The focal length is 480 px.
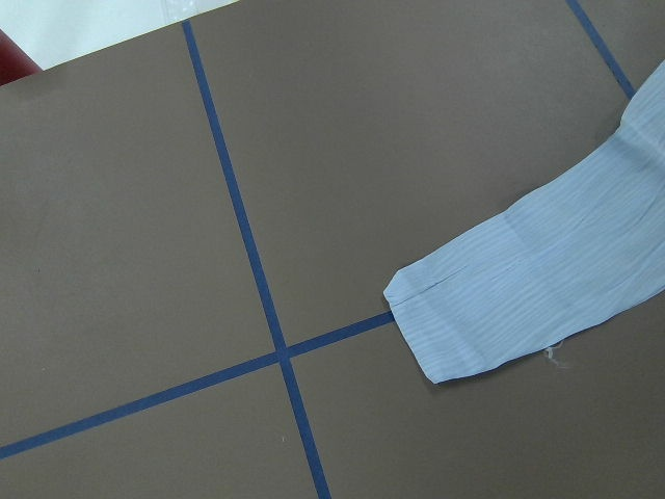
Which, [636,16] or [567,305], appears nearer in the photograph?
[567,305]

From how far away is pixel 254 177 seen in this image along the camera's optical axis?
49.0cm

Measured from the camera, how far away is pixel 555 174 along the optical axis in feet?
1.505

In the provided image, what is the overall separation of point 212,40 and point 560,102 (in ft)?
1.244

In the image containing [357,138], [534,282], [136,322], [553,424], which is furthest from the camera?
[357,138]

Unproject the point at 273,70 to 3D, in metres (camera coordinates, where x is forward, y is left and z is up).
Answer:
(0.525, 0.064, 0.198)

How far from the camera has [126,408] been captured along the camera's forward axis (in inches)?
17.14

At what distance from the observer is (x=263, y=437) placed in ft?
1.367

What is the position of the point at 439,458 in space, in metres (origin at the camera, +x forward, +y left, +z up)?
(0.398, -0.087, -0.170)

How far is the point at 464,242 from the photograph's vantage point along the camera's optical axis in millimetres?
448

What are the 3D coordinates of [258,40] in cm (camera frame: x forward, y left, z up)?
(53.9, 8.3, 23.7)

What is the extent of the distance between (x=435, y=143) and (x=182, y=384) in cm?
33.2

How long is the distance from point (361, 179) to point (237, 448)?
0.892 feet

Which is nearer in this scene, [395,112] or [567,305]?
[567,305]

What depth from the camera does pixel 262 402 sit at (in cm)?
42.5

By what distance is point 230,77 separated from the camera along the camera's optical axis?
1.733ft

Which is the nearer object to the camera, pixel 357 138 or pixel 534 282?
pixel 534 282

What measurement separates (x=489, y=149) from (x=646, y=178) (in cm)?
14.4

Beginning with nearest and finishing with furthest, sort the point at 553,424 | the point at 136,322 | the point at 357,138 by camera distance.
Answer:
the point at 553,424 < the point at 136,322 < the point at 357,138

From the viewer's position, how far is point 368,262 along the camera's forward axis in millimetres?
452

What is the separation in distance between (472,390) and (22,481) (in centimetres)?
40.3

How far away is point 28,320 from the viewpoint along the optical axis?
46.9 centimetres

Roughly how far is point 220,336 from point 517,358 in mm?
264
